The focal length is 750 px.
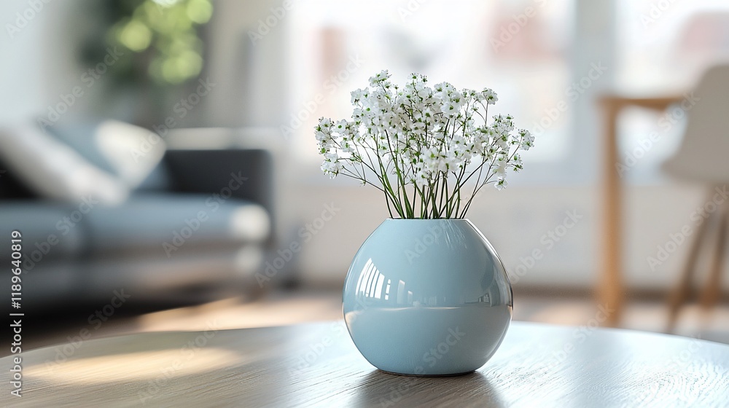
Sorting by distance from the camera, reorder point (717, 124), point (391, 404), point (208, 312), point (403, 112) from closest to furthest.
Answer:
1. point (391, 404)
2. point (403, 112)
3. point (717, 124)
4. point (208, 312)

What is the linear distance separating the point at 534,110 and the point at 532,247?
20.5 inches

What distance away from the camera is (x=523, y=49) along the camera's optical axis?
2902mm

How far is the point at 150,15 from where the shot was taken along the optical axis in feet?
10.9

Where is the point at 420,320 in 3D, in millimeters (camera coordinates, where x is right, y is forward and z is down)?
(56, 754, 118)

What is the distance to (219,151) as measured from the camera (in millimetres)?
2936

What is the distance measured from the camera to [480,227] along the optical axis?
2.93 meters

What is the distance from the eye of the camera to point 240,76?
3342 millimetres

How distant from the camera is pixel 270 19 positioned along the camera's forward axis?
10.9 feet

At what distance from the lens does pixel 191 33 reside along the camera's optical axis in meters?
3.38

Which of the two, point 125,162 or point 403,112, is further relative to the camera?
point 125,162

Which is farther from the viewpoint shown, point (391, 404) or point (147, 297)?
point (147, 297)

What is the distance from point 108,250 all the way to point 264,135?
1091 mm

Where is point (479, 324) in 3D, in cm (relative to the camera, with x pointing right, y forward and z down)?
(12, 76, 12)

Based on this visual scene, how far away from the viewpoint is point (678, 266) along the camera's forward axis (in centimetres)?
256

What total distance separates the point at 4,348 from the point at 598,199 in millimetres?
1995

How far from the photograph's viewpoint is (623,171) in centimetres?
264

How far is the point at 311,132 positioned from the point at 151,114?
746 millimetres

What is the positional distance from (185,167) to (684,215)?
6.09 feet

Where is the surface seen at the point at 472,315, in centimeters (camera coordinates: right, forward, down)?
(11, 76, 11)

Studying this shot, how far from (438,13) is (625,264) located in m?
1.22

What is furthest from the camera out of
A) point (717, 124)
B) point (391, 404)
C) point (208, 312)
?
point (208, 312)

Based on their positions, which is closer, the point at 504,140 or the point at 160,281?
the point at 504,140
